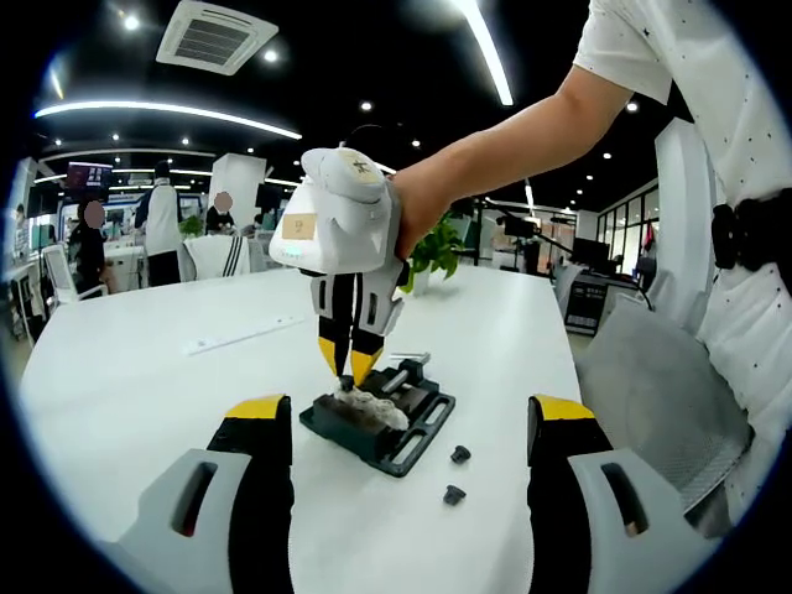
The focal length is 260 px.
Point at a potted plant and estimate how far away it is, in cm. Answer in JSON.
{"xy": [433, 254], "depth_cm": 85.2}
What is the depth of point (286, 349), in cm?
43.3
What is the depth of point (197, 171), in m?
4.340
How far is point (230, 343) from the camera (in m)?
0.413
